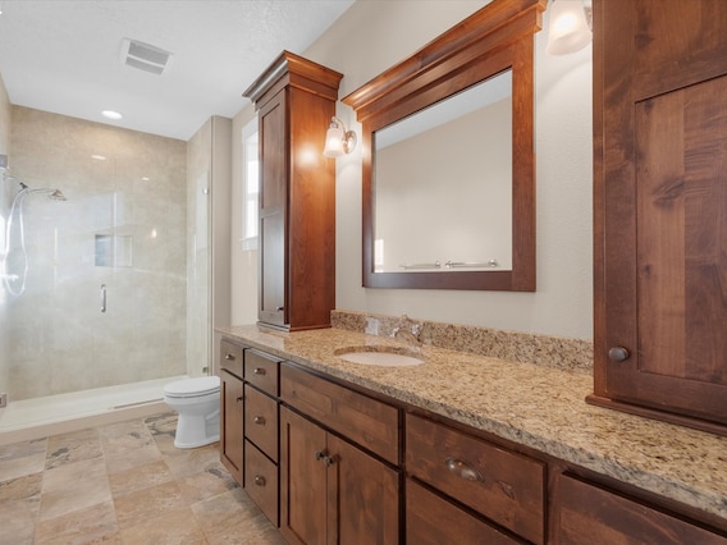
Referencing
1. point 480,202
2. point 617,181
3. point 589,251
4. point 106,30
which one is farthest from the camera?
point 106,30

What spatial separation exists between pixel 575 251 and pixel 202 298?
3.39 metres

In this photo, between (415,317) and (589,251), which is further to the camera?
(415,317)

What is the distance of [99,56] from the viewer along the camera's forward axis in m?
2.51

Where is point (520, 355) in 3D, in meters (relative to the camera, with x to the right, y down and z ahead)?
(0.53, 0.28, 1.29)

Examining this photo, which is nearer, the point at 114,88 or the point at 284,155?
the point at 284,155

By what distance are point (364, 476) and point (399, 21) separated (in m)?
1.96

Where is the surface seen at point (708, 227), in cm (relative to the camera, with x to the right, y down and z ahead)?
(64, -8, 71)

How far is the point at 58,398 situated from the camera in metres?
3.36

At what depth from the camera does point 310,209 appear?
215 centimetres

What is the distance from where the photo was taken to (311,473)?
1378 millimetres

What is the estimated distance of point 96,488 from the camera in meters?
2.09

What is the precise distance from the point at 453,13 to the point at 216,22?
1.46 meters

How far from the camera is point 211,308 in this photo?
11.4 ft

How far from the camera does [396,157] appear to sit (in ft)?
6.11

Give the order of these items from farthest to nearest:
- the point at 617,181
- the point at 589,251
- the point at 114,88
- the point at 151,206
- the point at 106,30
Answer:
1. the point at 151,206
2. the point at 114,88
3. the point at 106,30
4. the point at 589,251
5. the point at 617,181

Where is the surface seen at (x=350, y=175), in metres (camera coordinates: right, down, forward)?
(-0.08, -0.55, 2.13)

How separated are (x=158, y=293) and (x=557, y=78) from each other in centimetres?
406

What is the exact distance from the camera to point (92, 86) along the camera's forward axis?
2.90 metres

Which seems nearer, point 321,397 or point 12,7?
point 321,397

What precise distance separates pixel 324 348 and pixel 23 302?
11.1 feet

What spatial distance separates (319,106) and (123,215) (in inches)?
109

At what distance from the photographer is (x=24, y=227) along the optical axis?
330 cm
